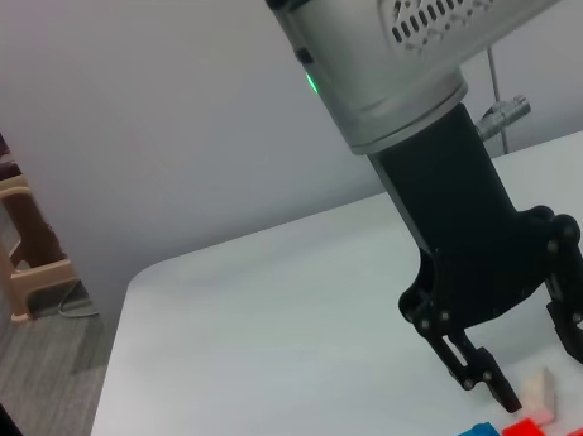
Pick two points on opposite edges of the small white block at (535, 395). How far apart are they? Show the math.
Physical size: about 1.7 cm
Edges: (521, 395), (555, 397)
Size in pixels = sqrt((555 - 521)^2 + (397 - 395)^2) = 34 px
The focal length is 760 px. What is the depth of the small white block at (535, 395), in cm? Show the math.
Depth = focal length * physical size / size in pixels = 760 * 1.7 / 34 = 38.0 cm
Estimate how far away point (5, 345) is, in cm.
228.4
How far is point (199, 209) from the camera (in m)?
0.671
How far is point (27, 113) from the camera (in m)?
0.611
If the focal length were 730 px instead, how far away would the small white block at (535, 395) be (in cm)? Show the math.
Depth = focal length * physical size / size in pixels = 730 * 1.7 / 34 = 36.5 cm
